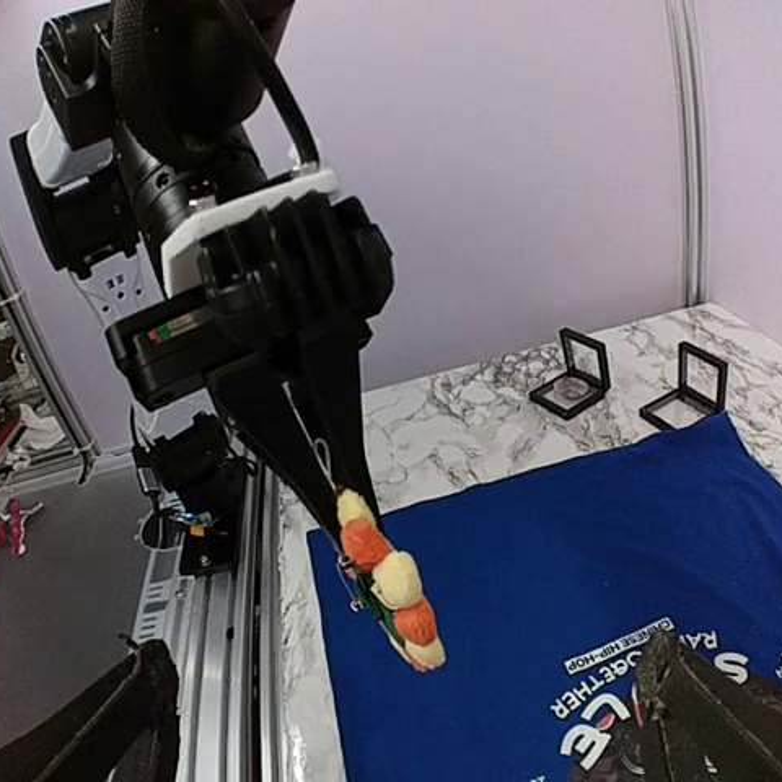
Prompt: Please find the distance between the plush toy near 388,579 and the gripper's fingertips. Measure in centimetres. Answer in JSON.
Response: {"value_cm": 6.2}

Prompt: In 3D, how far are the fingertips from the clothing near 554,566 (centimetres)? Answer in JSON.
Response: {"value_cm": 40.5}

